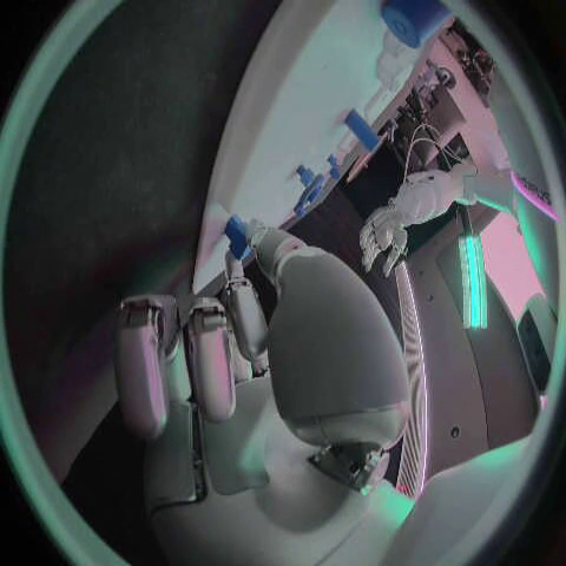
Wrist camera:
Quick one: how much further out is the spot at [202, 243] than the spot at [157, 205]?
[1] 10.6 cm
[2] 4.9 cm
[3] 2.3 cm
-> 2
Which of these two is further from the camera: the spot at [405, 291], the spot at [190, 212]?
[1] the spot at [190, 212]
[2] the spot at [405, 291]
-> 2
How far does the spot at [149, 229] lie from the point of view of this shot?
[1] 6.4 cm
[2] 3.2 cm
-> 1
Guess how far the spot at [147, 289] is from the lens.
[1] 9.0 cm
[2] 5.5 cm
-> 1
